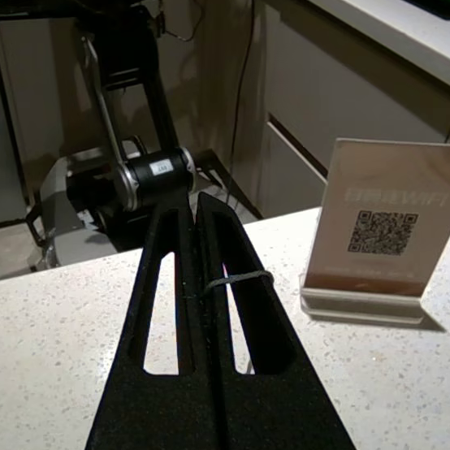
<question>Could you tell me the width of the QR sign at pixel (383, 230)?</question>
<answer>0.044 m</answer>
